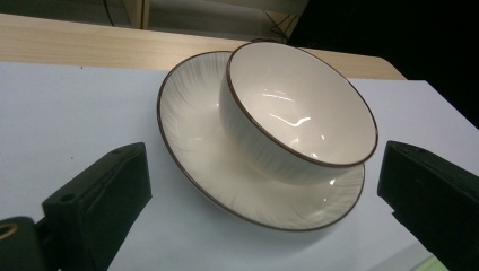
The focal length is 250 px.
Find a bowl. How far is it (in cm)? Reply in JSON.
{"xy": [289, 95], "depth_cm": 21.1}
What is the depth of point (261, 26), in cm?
192.0
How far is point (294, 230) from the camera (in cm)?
14.9
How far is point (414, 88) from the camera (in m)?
0.452
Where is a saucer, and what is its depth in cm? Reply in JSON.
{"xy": [280, 206], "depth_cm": 18.5}
